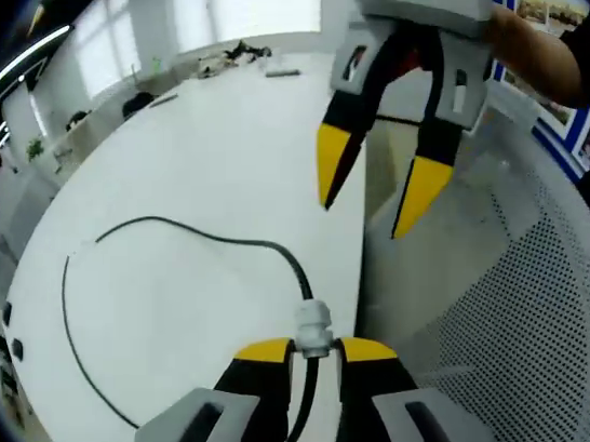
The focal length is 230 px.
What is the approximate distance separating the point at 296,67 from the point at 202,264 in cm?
121.6

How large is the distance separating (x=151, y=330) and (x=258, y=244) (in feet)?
0.66

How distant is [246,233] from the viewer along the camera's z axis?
0.34m

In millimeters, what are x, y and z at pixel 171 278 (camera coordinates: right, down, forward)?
(-186, 81, 298)

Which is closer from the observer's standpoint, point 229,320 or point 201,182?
point 229,320

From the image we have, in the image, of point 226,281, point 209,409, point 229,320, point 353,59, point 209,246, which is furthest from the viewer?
point 209,246

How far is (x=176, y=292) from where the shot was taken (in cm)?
28.3

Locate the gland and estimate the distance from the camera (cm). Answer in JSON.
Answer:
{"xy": [312, 324], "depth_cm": 10.7}

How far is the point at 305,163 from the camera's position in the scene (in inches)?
17.33

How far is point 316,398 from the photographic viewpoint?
18.8 cm

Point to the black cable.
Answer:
(182, 226)

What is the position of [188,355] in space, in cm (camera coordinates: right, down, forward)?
(-13.6, 16.1, 22.6)

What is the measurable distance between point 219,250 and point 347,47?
29.9cm

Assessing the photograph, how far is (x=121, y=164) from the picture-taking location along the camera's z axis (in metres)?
0.57

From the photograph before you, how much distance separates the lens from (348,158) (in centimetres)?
11.9

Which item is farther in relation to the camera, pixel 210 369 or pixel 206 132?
pixel 206 132

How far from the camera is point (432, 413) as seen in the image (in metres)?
0.04

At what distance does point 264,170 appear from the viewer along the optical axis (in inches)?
17.22

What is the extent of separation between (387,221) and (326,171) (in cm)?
24.0
